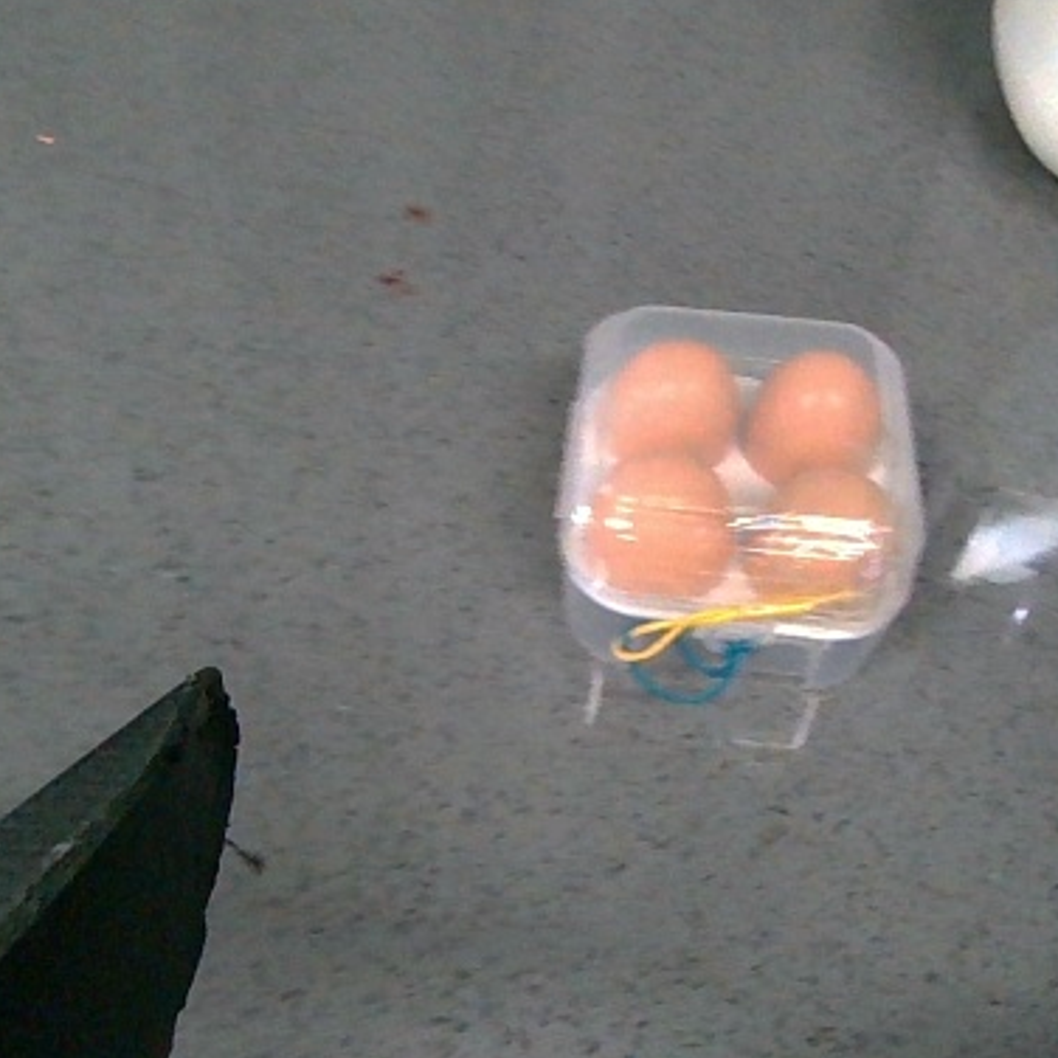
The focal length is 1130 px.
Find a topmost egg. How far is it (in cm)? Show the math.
Pixel: (671, 400)
Edge pixels: (606, 399), (739, 403)
Size in the image = sqrt((739 - 606)^2 + (403 - 399)^2) = 133 px
True size: about 3.8 cm
Distance from the camera = focal length * true size / size in the image = 1130 * 3.8 / 133 = 32.3 cm
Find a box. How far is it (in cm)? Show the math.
Pixel: (741, 516)
Edge pixels: (558, 503), (918, 503)
Size in the image = 918 - 558 = 360 px
True size: about 9.9 cm
Distance from the camera = focal length * true size / size in the image = 1130 * 9.9 / 360 = 31.1 cm
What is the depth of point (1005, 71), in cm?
52.5
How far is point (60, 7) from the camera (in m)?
0.57
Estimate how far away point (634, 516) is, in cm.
30.0
